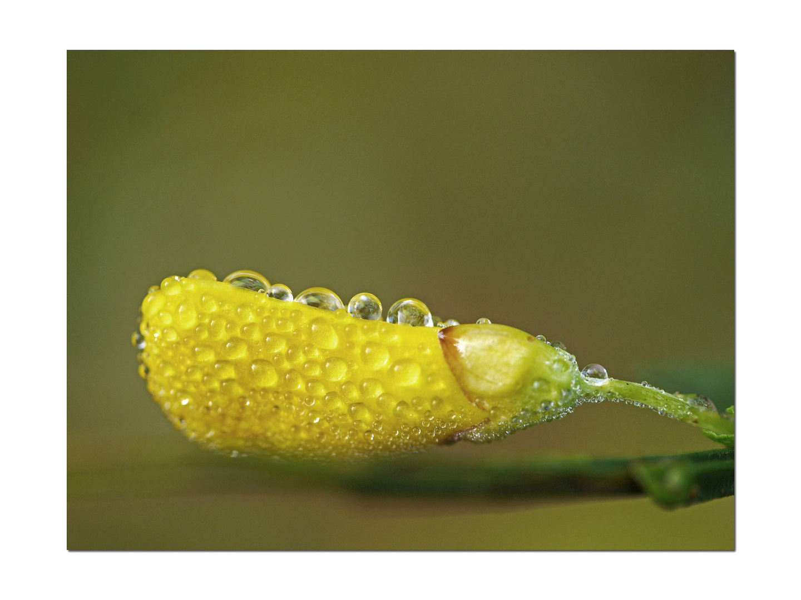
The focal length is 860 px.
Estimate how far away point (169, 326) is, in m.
0.035
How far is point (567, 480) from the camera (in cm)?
3.2
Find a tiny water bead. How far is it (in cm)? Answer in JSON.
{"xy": [320, 298], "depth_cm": 3.6}
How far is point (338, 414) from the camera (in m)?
0.035
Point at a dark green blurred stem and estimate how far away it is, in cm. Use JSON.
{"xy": [550, 478], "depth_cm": 3.2}
